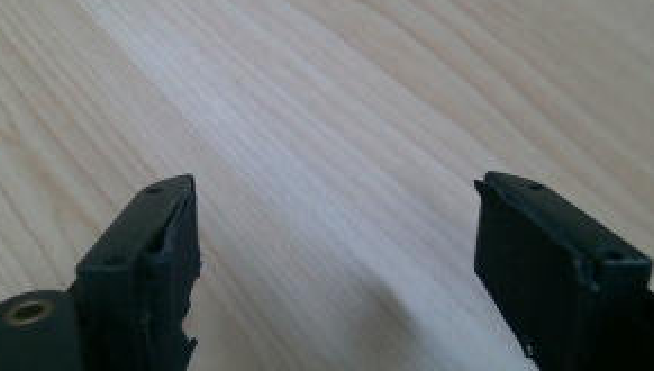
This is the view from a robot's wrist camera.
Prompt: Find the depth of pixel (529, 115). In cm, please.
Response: Around 15.8 centimetres.

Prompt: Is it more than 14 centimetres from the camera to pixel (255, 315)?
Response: Nope.

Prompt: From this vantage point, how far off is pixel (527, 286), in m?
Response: It's 0.083 metres away.

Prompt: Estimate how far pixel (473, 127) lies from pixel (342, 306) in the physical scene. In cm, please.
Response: ~7.0 centimetres

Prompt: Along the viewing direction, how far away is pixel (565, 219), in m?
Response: Somewhere near 0.079 metres.

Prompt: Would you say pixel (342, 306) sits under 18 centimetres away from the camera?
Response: Yep.

